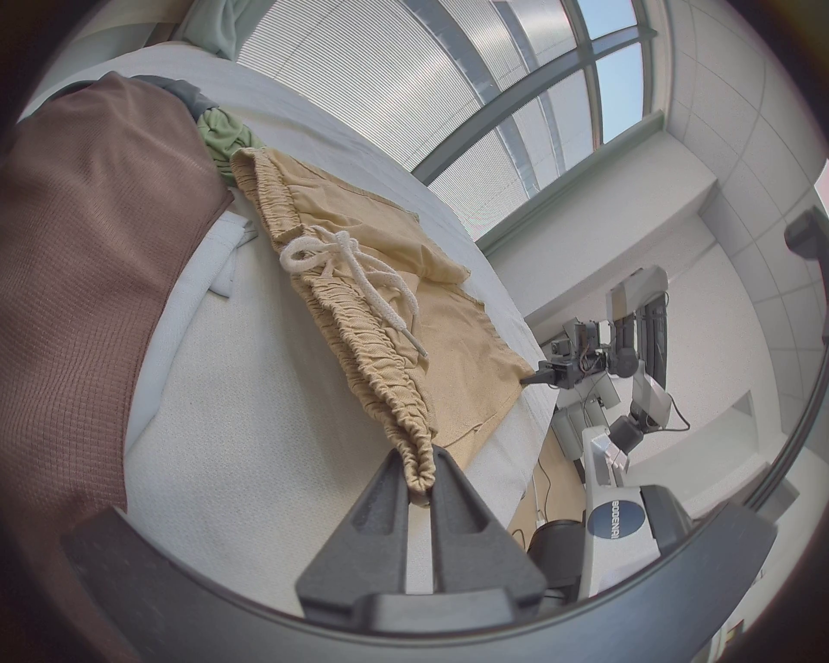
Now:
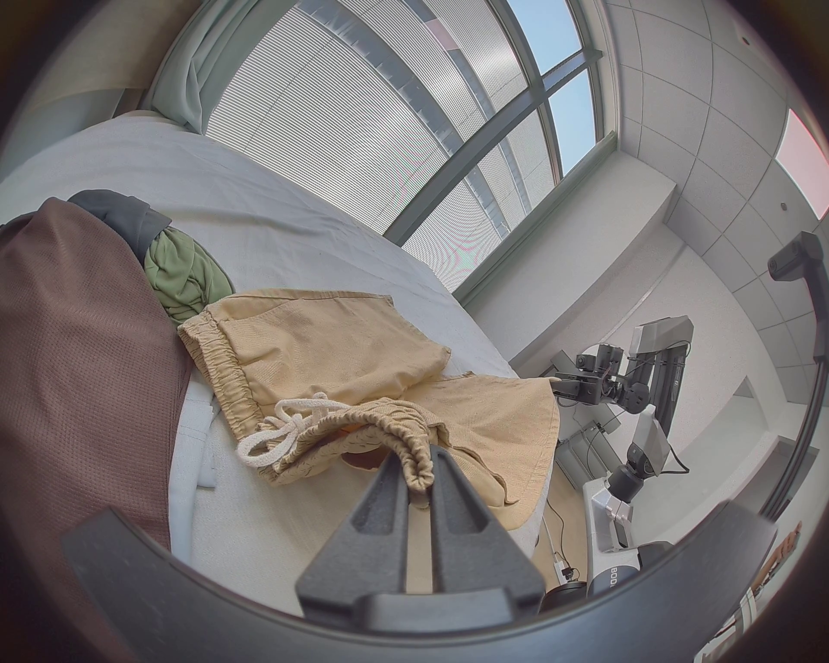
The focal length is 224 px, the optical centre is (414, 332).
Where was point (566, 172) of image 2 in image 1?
[607, 141]
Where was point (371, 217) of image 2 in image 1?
[397, 158]
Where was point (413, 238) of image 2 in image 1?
[438, 180]
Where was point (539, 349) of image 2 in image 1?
[551, 314]
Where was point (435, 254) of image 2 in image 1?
[459, 201]
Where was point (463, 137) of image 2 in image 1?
[501, 89]
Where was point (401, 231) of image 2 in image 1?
[426, 172]
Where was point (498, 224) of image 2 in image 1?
[527, 181]
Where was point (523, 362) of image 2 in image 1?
[535, 324]
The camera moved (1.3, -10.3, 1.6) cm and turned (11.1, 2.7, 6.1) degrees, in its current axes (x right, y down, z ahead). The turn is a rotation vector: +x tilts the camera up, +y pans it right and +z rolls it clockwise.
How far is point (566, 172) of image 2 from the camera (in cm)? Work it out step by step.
Match in image 1: (607, 141)
Lens distortion: too large to triangulate
Depth ≈ 173.4 cm
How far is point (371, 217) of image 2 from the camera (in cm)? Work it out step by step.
Match in image 1: (397, 158)
Lens distortion: too large to triangulate
Depth ≈ 137.2 cm
